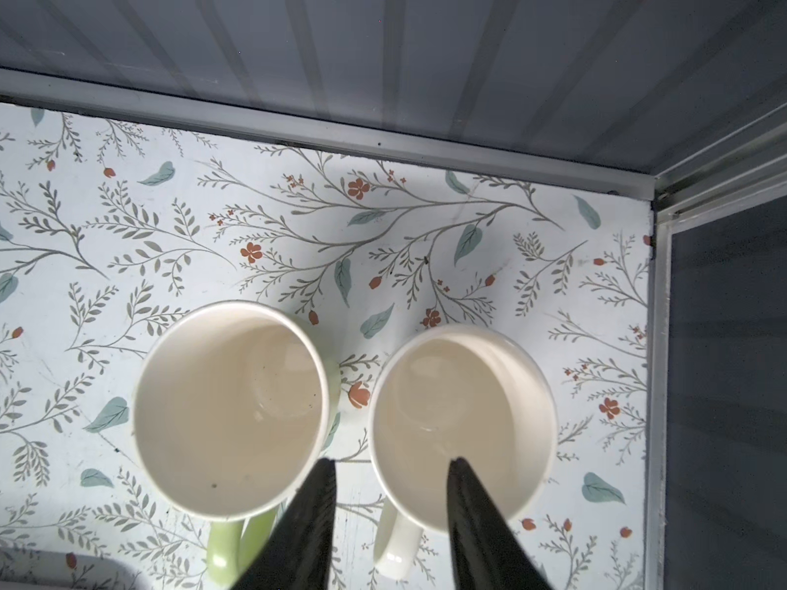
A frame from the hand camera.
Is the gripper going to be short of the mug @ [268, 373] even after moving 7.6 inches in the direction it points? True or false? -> false
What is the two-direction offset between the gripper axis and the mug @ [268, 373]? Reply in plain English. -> In the gripper's own frame, pointing the fingers straight at the mug @ [268, 373] calls for a shift of 8.8 centimeters left and 7.1 centimeters down.
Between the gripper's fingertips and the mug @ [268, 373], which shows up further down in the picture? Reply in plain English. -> In the picture, the gripper's fingertips appear further down.
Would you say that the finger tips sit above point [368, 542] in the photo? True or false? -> True.
